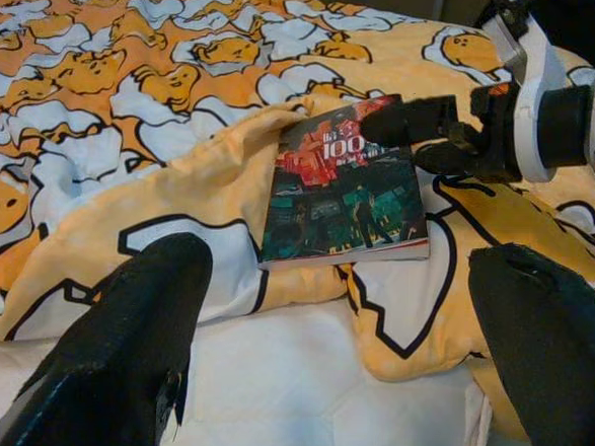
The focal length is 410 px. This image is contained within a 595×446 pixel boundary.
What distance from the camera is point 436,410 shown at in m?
0.298

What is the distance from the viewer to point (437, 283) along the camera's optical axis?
31.1 cm

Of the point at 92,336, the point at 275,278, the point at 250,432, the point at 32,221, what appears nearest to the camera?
the point at 92,336

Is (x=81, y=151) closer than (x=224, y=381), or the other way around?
(x=224, y=381)

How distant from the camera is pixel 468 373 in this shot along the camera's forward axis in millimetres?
320

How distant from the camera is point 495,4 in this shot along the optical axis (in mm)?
251

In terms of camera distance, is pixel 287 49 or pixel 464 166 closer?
pixel 464 166

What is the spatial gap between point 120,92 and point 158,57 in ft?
0.440

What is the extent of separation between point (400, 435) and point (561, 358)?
25.0 cm

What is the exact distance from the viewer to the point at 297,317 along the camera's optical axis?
0.333m

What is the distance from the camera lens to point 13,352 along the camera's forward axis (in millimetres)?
315

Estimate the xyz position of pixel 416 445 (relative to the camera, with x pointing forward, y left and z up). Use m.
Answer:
(0.282, -0.082, -0.153)

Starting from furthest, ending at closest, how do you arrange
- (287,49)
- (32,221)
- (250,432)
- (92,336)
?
(287,49) → (32,221) → (250,432) → (92,336)

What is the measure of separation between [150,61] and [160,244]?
0.674 meters

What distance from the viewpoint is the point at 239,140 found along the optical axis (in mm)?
423

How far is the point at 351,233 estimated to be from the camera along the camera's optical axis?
0.341 meters

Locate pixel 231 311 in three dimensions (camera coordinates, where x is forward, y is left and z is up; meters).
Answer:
(0.325, 0.051, -0.070)

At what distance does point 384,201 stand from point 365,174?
0.040 metres

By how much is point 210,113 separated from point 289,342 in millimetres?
337

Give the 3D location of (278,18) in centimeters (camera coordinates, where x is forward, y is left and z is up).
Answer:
(81.0, 3.7, 39.9)

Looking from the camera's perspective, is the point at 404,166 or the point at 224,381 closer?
the point at 224,381

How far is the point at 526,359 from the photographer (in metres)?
0.076

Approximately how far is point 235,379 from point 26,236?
24.6 cm
